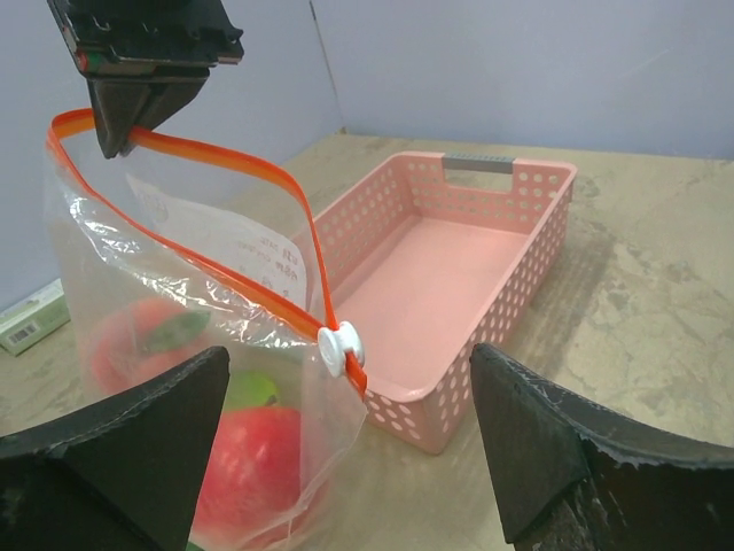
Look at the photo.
To line the gripper up with the orange zipper strip, it needs to move 0.151 metres left.
Measured sideways from the fingers, the position of the pink basket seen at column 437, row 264 is 0.078 metres right.
Only counting the approach direction, the orange zipper strip is forward of the fingertip plane by 0.140 metres.
